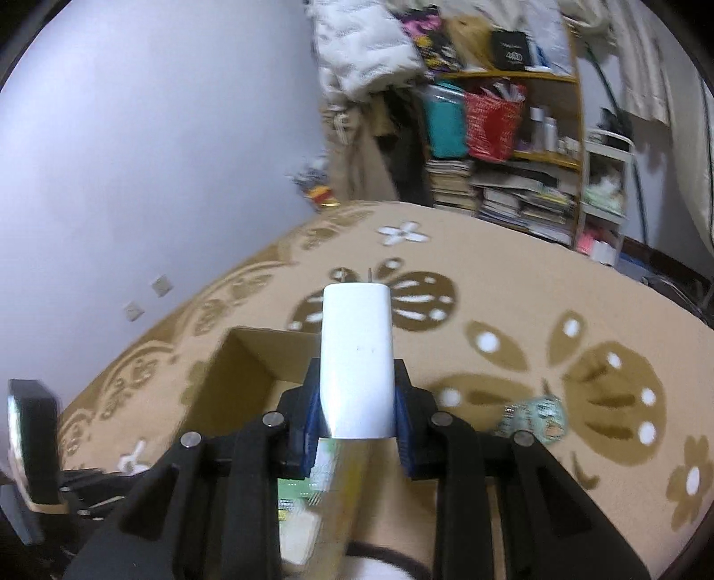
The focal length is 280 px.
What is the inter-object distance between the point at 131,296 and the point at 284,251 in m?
1.00

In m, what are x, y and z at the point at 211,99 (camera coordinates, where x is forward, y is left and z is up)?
(0.907, 0.671, 0.921)

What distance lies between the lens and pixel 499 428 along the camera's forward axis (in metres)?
0.23

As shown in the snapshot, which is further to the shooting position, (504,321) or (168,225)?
(168,225)

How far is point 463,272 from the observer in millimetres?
397

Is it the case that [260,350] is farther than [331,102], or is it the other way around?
[331,102]

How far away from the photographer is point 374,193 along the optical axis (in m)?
1.28

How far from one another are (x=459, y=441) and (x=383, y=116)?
51.42 inches

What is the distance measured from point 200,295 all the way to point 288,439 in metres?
0.61

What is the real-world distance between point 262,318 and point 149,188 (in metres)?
1.04

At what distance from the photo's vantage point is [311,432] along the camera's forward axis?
0.08 metres

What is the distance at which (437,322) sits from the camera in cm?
34.2

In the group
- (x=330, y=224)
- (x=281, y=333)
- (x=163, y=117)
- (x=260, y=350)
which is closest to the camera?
(x=281, y=333)

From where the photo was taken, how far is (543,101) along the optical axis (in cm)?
68.7

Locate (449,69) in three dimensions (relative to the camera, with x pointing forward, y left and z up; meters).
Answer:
(0.763, -0.371, 0.895)

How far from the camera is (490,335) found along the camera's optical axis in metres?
0.30

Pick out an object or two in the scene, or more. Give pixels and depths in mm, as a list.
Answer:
- box (250, 353): 288 mm
- white charger block (357, 357): 101 mm

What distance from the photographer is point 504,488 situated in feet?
0.17
